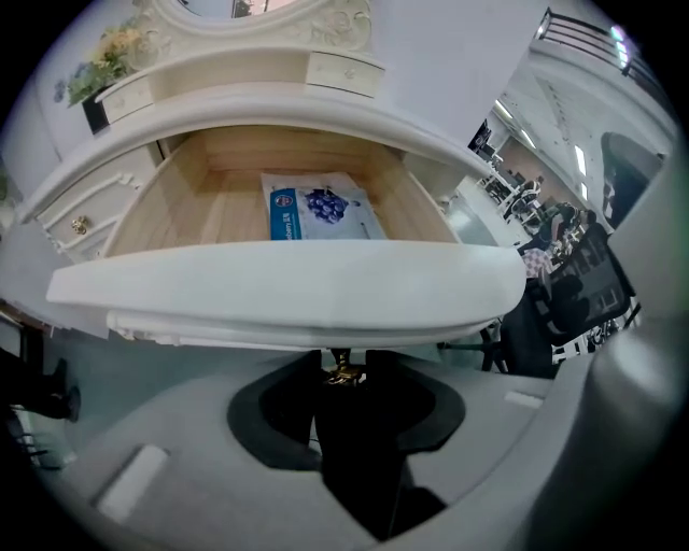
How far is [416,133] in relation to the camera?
5.64 inches

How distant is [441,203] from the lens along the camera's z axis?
0.279m

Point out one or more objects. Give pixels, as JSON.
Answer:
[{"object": "small brass knob", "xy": [343, 369]}, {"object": "drawer", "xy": [292, 285]}, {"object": "flat blue-and-white packet", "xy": [319, 207]}]

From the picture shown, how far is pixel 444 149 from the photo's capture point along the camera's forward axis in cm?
15.9

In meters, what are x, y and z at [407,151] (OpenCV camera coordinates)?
(0.075, -0.143, 0.157)

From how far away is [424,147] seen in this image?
15.3cm

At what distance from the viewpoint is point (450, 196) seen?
26.9cm

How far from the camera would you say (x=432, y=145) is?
153mm

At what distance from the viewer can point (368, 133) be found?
0.136 meters

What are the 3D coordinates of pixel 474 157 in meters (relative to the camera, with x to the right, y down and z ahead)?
(0.209, -0.186, 0.186)

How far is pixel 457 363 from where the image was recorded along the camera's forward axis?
2.888 ft
